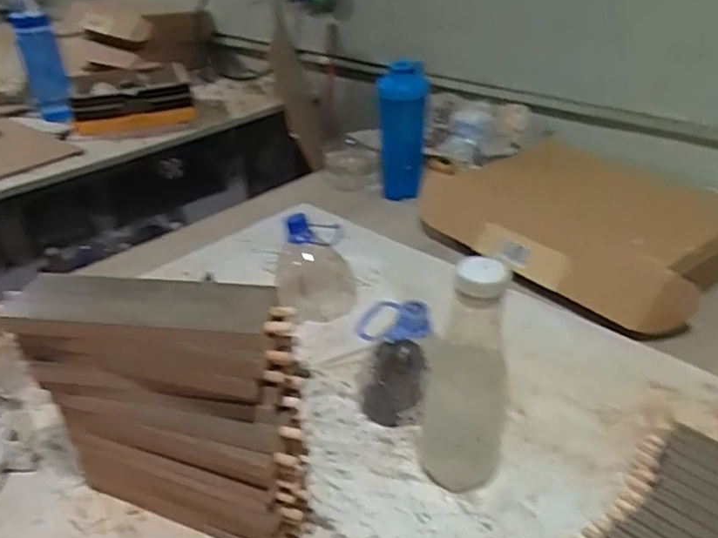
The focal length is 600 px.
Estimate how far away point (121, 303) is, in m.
0.46
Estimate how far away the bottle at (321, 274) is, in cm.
76.5
